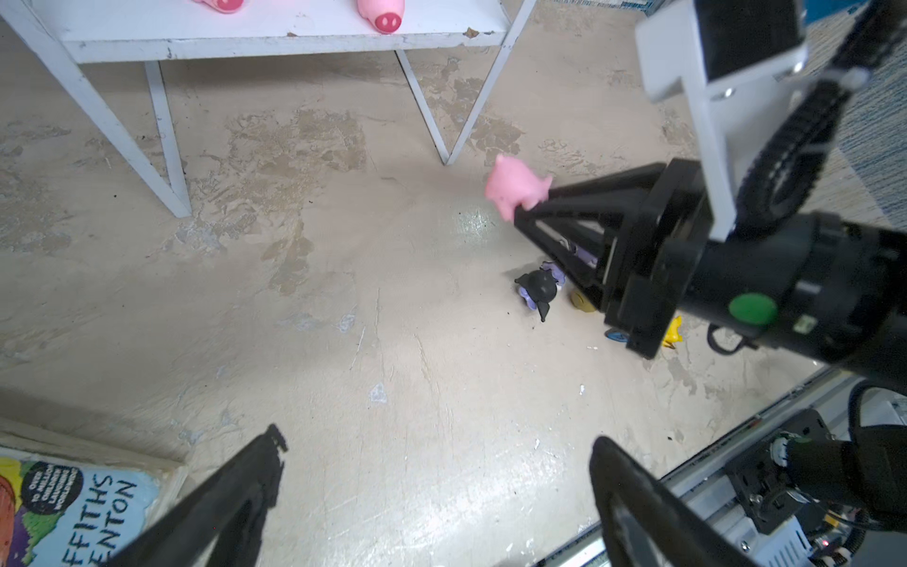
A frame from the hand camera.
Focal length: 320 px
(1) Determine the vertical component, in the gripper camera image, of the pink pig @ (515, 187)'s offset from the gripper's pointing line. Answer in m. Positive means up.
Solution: 0.041
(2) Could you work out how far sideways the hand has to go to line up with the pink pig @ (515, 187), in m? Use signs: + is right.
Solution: 0.055
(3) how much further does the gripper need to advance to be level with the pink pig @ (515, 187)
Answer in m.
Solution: 0.149
